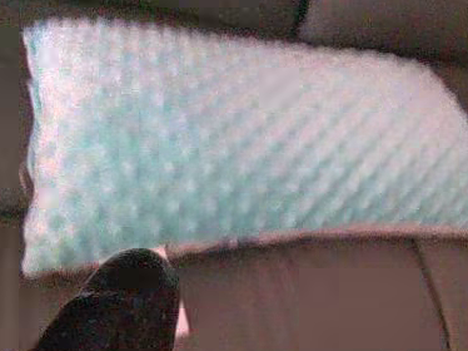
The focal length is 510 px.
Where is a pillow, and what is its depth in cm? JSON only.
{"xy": [237, 136], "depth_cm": 39.0}
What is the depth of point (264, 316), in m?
0.41
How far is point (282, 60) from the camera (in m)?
0.46
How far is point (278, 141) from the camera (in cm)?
40.6
